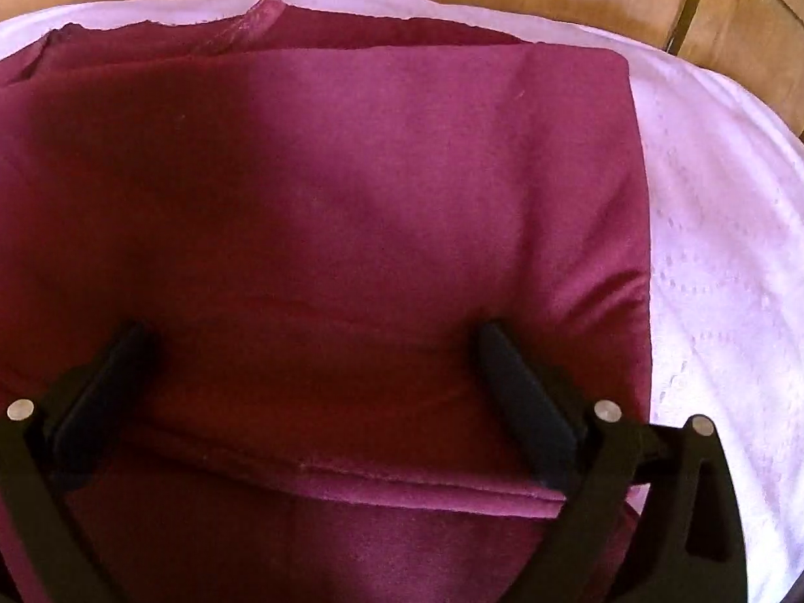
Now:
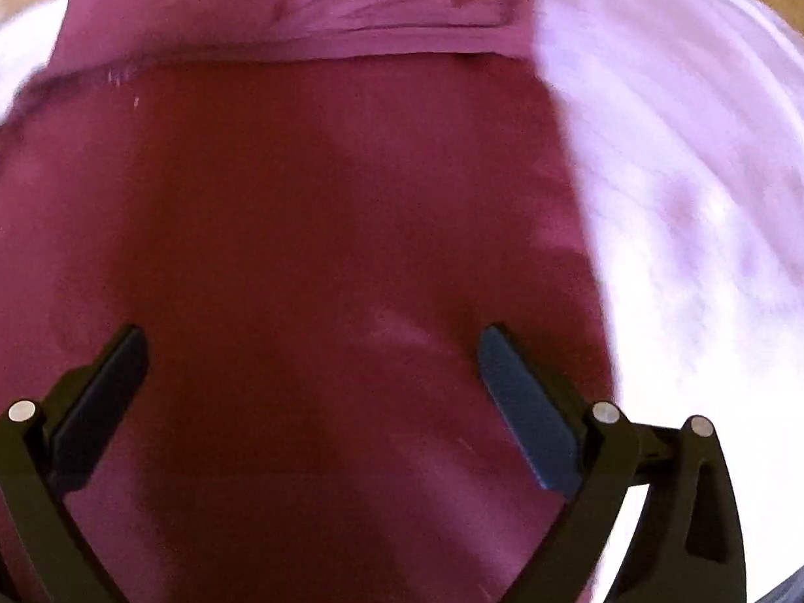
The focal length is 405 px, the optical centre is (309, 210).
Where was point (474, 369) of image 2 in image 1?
on the gripper
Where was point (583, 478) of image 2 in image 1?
on the gripper
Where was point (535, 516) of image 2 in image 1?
on the gripper
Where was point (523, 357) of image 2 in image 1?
on the gripper
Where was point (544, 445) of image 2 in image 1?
on the gripper
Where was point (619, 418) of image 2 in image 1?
on the gripper
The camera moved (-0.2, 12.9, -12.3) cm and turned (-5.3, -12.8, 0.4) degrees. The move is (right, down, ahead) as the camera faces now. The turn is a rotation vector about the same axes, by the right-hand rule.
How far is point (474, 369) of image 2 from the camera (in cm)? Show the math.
Same point in image 1: it moves with the camera, so can't triangulate
Depth ≈ 11.5 cm
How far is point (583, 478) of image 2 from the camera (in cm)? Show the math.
Same point in image 1: it moves with the camera, so can't triangulate
Depth ≈ 4.8 cm
